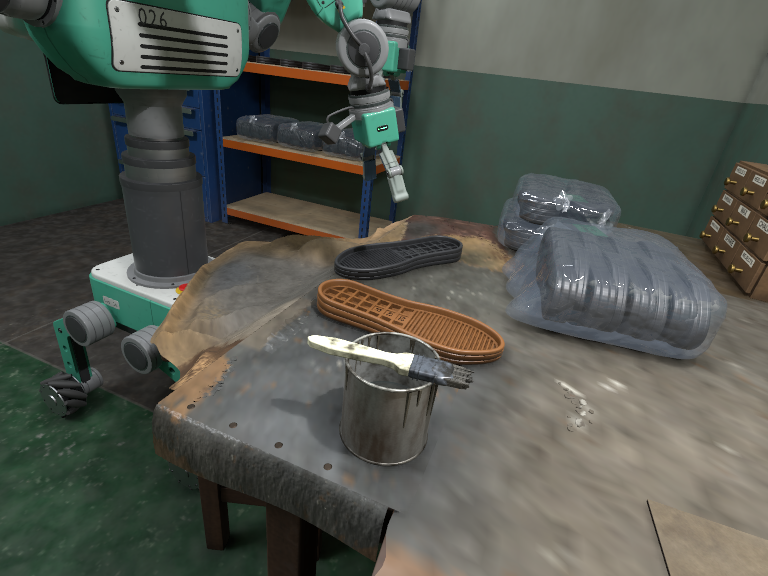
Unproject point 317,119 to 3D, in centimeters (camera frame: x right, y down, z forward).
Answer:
(-38.1, -96.6, 247.7)

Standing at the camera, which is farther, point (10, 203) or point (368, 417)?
point (10, 203)

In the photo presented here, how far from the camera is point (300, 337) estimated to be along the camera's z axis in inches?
22.64

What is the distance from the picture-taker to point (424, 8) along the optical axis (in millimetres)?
2053

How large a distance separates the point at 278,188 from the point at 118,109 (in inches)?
37.50

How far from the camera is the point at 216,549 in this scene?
861 millimetres

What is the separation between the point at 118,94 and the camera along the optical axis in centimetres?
83.9

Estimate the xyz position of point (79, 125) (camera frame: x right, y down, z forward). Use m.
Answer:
(-1.653, -0.882, 2.346)

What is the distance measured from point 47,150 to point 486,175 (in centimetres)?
227.3

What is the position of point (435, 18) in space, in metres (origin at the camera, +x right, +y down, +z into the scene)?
(0.244, -1.279, 2.052)

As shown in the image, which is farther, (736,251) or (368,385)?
(736,251)

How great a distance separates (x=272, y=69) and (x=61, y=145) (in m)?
1.247

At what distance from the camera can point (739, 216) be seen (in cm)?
99.2

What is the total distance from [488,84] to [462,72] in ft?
0.462

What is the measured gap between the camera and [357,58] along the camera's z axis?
59.8 centimetres

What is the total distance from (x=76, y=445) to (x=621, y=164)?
7.447ft

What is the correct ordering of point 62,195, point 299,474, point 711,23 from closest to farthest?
point 299,474 → point 711,23 → point 62,195

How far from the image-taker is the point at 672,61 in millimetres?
1779

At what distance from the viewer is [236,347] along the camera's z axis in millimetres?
541

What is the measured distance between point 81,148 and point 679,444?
292.1cm

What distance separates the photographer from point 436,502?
0.375 meters

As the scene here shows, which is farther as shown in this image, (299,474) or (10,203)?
(10,203)

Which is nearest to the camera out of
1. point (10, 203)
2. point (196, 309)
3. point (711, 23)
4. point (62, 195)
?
point (196, 309)
